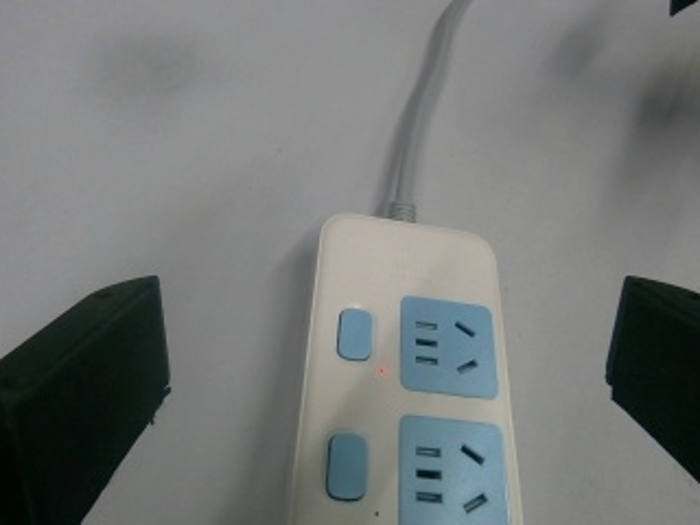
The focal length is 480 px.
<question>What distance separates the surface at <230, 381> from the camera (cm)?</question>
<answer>Approximately 17.8 cm.</answer>
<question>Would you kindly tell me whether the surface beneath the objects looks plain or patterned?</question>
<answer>Plain, with soft shadows</answer>
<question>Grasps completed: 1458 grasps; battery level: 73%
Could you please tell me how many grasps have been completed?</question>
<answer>1458 grasps</answer>
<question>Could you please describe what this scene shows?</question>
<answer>A white power strip with blue switches and blue socket panels lies on a pale surface, with a grey cable running from its far end. Dark gripper jaws reach in from the left and right sides of the view.</answer>
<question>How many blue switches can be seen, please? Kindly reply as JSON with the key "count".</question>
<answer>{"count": 2}</answer>
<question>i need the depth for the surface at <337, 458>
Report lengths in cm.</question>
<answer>Approximately 14.2 cm.</answer>
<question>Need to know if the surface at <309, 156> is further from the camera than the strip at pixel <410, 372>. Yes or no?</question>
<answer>Yes.</answer>
